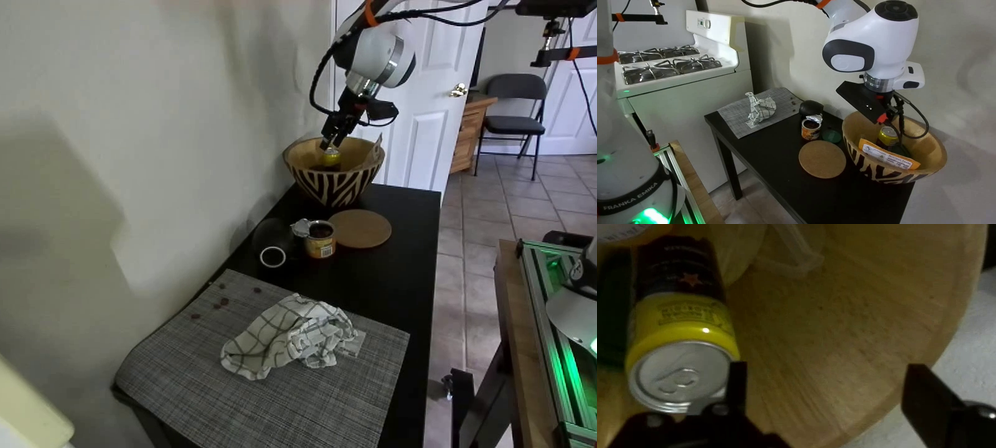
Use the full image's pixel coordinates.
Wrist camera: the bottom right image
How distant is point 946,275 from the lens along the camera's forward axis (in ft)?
0.673

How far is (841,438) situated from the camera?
27.0 centimetres

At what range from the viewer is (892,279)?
238mm

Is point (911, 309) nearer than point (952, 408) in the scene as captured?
No

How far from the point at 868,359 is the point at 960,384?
200mm

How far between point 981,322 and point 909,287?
23.6 cm

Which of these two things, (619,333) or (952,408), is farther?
(619,333)

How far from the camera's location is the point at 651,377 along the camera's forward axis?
19.0 centimetres

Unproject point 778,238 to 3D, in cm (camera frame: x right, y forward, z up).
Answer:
(-1.2, 27.3, 6.6)

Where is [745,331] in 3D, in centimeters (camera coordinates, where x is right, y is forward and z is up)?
(-4.1, 32.1, 0.4)

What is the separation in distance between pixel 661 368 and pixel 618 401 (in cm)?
13.0

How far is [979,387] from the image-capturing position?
423 mm

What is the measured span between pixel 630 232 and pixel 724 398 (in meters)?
0.134

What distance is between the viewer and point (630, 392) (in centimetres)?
19.1

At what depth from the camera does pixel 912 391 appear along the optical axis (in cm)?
16.5

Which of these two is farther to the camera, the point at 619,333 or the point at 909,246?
the point at 619,333

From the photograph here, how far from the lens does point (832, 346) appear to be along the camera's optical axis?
0.919 feet

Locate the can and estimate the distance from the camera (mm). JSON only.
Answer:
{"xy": [683, 317], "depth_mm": 188}
